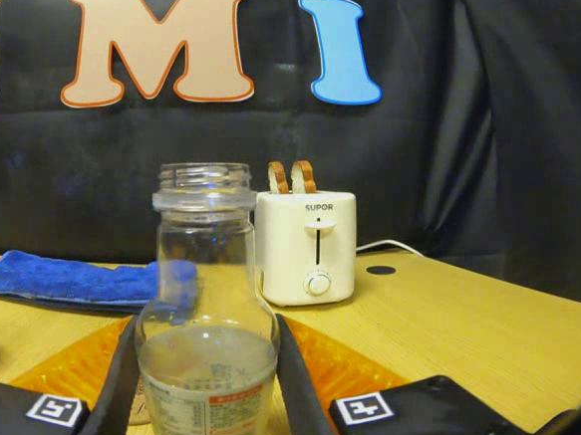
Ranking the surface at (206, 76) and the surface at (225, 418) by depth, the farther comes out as the surface at (206, 76).
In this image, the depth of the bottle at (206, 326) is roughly 4 in.
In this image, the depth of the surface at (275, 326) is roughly 5 in.
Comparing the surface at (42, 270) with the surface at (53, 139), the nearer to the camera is the surface at (42, 270).
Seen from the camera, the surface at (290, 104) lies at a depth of 24 in.
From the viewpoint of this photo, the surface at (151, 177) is 22 in away.
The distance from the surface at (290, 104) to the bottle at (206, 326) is 23 in.
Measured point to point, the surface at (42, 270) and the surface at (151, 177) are 11 in apart.
